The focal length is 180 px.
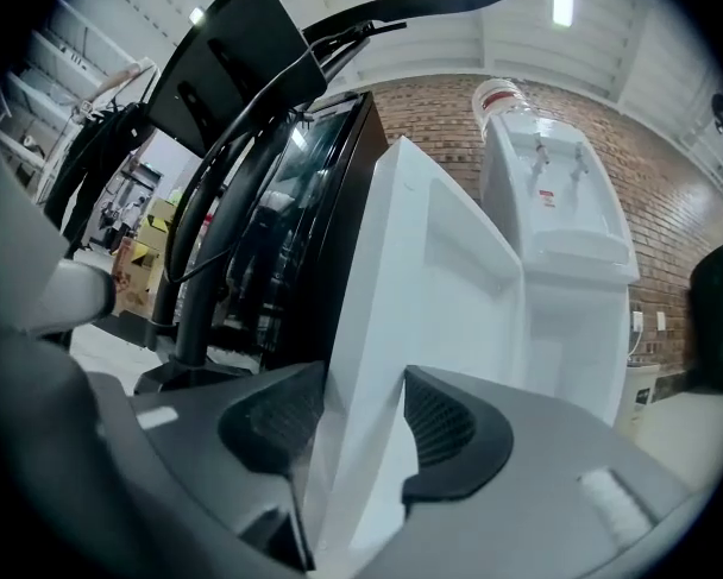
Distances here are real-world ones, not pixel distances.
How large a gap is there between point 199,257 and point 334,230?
27.5cm

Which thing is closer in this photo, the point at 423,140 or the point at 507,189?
the point at 507,189

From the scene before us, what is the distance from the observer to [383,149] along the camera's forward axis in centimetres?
62.4

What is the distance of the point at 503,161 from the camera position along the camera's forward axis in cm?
27.2

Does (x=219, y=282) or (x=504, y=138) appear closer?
(x=219, y=282)

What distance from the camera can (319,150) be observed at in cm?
40.2

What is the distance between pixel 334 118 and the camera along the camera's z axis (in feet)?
1.446

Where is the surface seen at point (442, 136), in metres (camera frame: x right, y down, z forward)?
(0.456, -0.857, 0.755)

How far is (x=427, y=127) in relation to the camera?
31.52 inches

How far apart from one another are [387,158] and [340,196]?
0.320 metres

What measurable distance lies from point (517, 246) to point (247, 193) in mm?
459

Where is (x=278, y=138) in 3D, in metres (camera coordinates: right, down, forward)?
(-0.154, -0.275, 0.251)

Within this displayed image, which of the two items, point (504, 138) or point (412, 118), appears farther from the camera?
point (412, 118)

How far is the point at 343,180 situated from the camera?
39.7cm

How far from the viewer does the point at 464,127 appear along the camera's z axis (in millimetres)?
718

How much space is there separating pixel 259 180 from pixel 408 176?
10.70 inches

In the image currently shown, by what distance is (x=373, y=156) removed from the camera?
0.543 meters

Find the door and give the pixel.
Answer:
(422,264)
